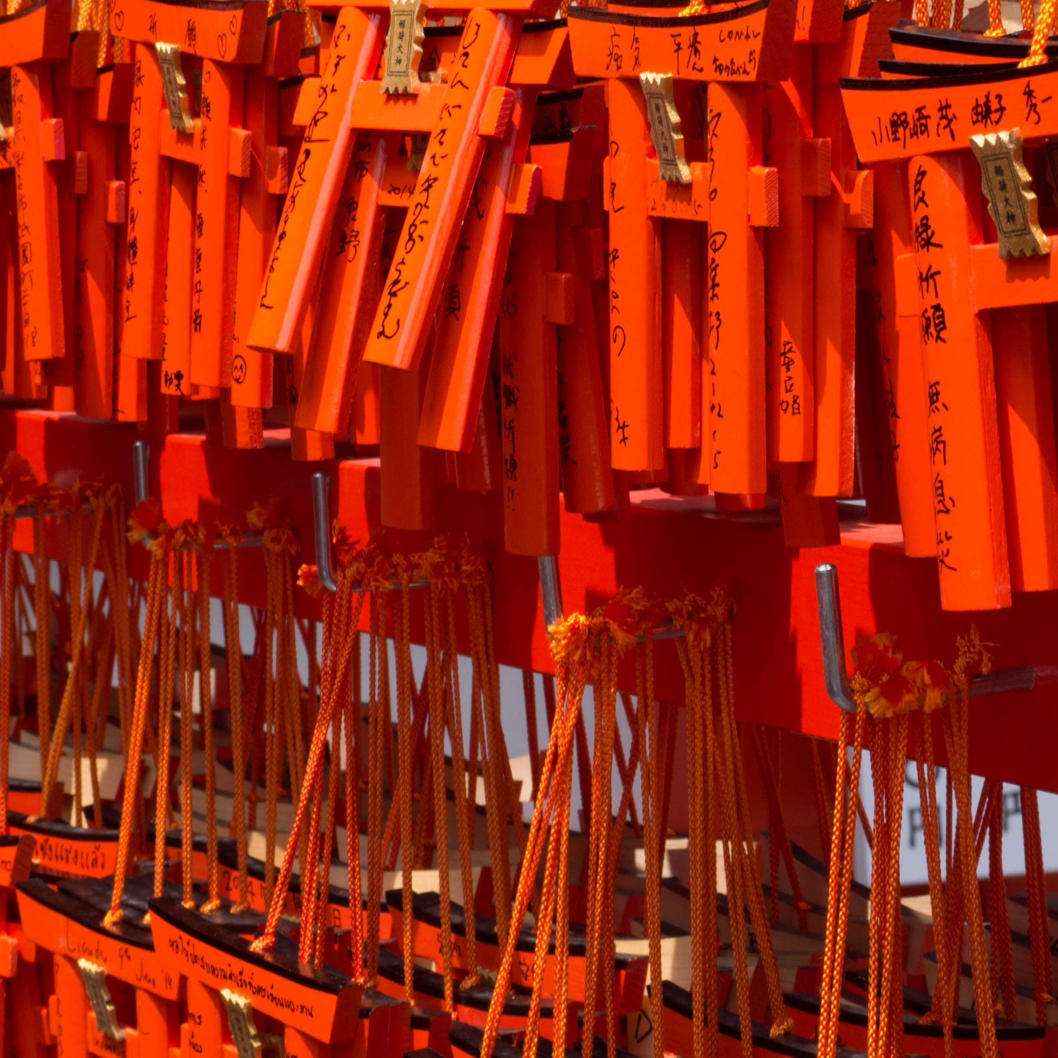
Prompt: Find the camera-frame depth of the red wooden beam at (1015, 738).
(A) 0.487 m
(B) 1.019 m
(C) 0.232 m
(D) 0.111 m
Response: B

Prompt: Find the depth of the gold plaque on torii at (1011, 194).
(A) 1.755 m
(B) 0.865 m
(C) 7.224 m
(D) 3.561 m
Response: B

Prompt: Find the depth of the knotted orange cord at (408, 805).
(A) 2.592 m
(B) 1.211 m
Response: B

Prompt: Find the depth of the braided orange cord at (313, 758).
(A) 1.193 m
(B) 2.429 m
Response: A

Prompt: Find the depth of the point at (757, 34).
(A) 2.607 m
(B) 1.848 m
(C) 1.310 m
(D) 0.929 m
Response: D

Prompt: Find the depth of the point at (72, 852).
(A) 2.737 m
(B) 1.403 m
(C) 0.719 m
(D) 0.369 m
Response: B

